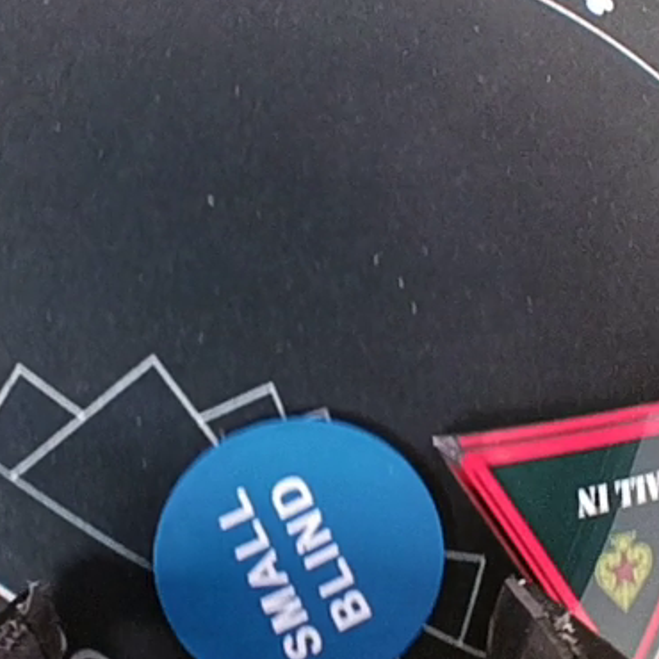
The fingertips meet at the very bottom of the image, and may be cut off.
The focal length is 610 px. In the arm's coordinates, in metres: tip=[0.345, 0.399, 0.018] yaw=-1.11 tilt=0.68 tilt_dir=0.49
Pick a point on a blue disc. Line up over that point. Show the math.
Blue disc: pixel (300, 540)
Where the gripper would land: (280, 626)
Error right in the picture ~ 0.003 m
Error up in the picture ~ 0.015 m
Picture right, in the arm's axes = (cos(yaw), sin(yaw)) = (cos(-1.11), sin(-1.11)) = (0.445, -0.896)
Picture up, in the arm's axes = (-sin(yaw), cos(yaw)) = (0.896, 0.445)
Move = error right * picture right + error up * picture up = 0.003 * (0.445, -0.896) + 0.015 * (0.896, 0.445) = (0.015, 0.004) m
New position = tip + move = (0.345, 0.399) + (0.015, 0.004) = (0.360, 0.403) m
Distance to move = sqrt(0.015**2 + 0.004**2) = 0.016 m
Lined up already (within 0.02 m)? 0.016 < 0.02, so yes
